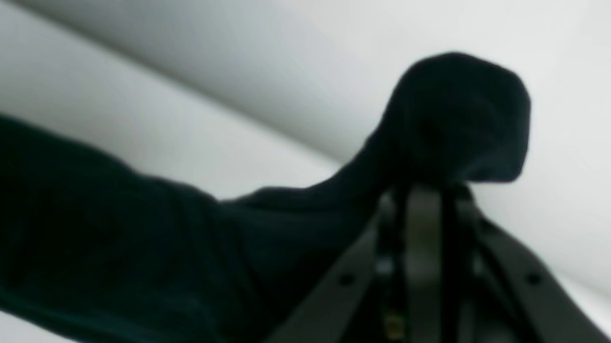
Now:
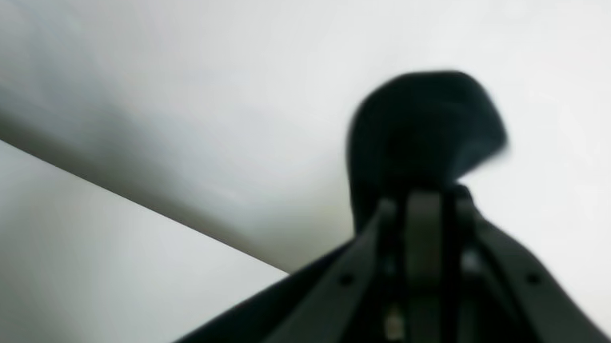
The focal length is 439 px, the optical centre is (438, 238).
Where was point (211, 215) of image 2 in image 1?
[344, 145]
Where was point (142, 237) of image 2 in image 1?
[283, 165]
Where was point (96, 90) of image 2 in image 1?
[232, 16]
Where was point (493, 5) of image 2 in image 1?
out of view
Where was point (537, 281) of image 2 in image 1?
on the gripper
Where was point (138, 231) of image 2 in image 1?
[279, 159]
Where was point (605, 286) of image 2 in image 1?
out of view
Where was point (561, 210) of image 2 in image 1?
out of view
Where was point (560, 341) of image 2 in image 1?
on the gripper
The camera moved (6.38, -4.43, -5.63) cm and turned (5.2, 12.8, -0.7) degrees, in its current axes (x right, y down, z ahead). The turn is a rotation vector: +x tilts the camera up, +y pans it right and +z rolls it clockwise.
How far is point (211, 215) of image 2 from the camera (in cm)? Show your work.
Same point in image 1: (344, 145)
Lens distortion: small
Without the rotation = (344, 145) rotated by (-5.2, -12.8, 0.7) degrees = (238, 179)
Disparity in y = 179 − 215 = -36 px
Pixels from centre = 179 − 238 = -59 px
Depth = (focal length × move down − pixels from centre × move ahead) ÷ disparity = (439 × (-4.43) − (-59) × (-5.63)) ÷ (-36) = (-1944.77 − 332.17) ÷ (-36) = -2276.94 ÷ (-36) = 63.2 cm
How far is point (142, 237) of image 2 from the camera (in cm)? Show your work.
Same point in image 1: (283, 165)
Lens distortion: small
Without the rotation = (283, 165) rotated by (-5.2, -12.8, 0.7) degrees = (165, 197)
Disparity in y = 197 − 237 = -40 px
Pixels from centre = 197 − 238 = -41 px
Depth = (focal length × move down − pixels from centre × move ahead) ÷ disparity = (439 × (-4.43) − (-41) × (-5.63)) ÷ (-40) = (-1944.77 − 230.83) ÷ (-40) = -2175.6 ÷ (-40) = 54.4 cm
